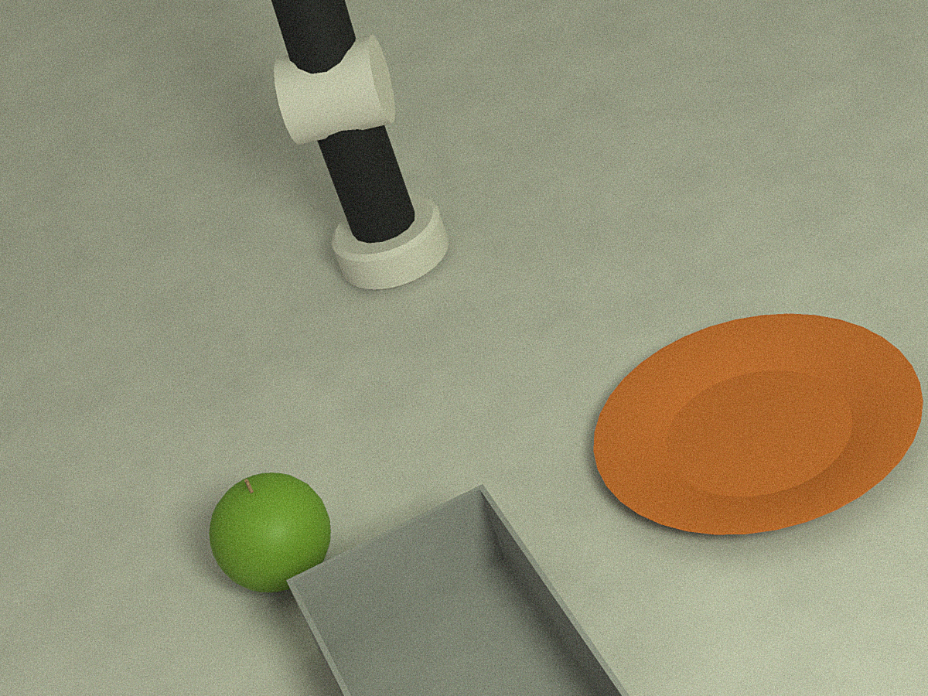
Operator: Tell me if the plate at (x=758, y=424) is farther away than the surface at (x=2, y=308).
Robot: no
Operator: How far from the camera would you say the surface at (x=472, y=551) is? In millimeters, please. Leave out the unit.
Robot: 1177
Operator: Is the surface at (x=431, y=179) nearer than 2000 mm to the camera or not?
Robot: yes
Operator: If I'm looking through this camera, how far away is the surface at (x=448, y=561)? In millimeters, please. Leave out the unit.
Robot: 1174
